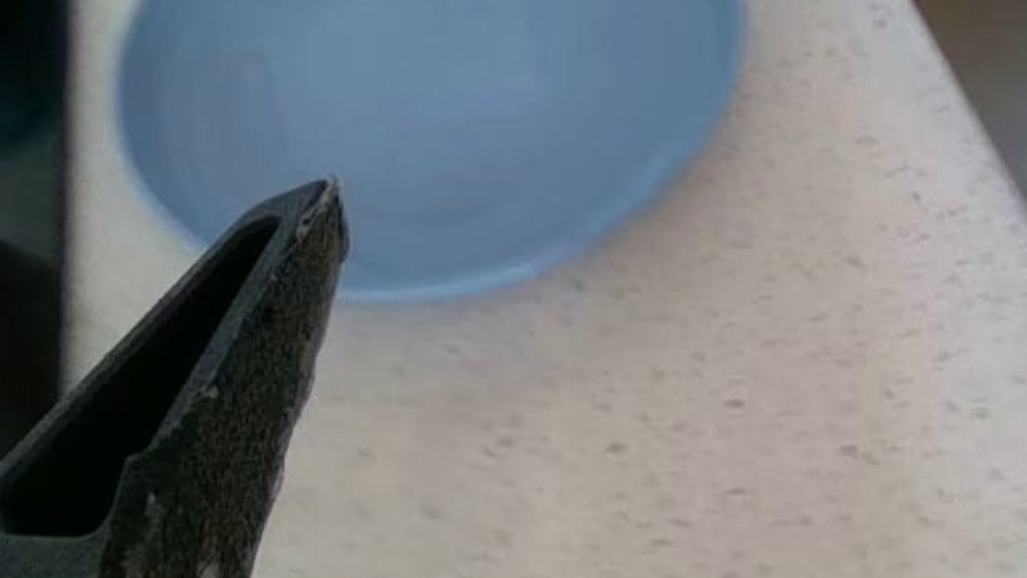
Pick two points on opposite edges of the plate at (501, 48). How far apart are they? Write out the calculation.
True span ≈ 19.6 cm
Edges: (116, 110), (746, 10)
Span in the image = sqrt((746 - 116)^2 + (110 - 10)^2) = 638 px
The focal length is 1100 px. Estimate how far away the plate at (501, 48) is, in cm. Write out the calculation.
Depth = focal length * true span / span in the image = 1100 * 19.6 / 638 = 33.8 cm
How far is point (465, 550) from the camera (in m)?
0.281
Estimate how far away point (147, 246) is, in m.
0.335
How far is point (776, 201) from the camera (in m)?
0.333
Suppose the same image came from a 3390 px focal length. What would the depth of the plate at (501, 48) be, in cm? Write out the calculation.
Depth = focal length * true span / span in the image = 3390 * 19.6 / 638 = 104.1 cm
